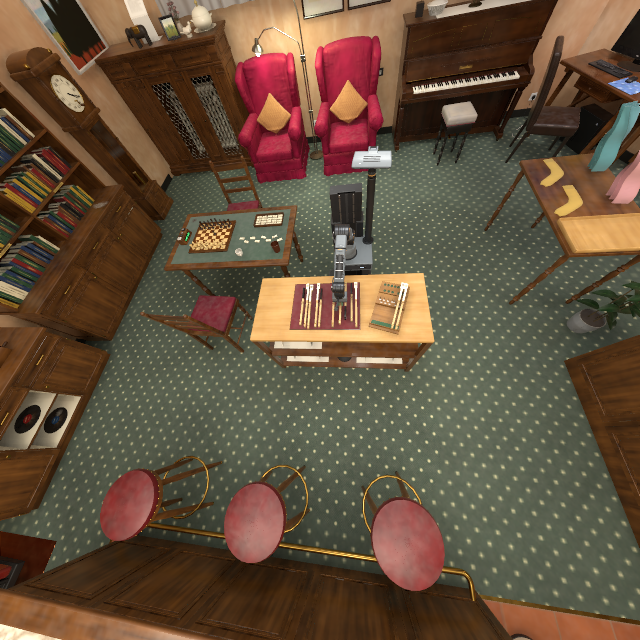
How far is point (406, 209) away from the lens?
122.58 inches

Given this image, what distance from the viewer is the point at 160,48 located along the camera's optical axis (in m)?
2.854

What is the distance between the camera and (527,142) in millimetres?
3355

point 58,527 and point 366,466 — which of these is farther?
point 58,527

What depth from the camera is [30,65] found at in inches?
88.16

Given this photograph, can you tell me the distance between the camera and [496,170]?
3.195m

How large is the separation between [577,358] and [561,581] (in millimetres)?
1552

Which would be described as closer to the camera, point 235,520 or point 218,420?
point 235,520

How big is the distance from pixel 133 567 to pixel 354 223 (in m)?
2.778

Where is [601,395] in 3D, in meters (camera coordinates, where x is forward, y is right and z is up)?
(1.708, 2.092, -0.561)

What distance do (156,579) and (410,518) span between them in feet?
5.083

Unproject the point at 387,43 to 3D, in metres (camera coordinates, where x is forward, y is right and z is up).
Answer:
(3.049, 0.895, 3.667)

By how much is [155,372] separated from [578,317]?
421.2 cm

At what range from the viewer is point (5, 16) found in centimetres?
225.8

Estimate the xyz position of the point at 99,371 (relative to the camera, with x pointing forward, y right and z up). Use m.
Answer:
(2.638, -2.530, -0.591)

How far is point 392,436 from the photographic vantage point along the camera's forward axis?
197.7cm

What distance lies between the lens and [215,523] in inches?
74.22

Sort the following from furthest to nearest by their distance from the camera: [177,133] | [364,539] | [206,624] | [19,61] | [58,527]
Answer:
[177,133], [19,61], [58,527], [364,539], [206,624]

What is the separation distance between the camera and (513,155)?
3.277 m

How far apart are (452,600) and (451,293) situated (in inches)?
92.03

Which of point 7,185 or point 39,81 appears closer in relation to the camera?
point 7,185

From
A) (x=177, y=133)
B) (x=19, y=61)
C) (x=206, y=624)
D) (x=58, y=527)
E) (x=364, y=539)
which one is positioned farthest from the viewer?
(x=177, y=133)

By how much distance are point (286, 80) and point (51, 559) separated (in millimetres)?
5764
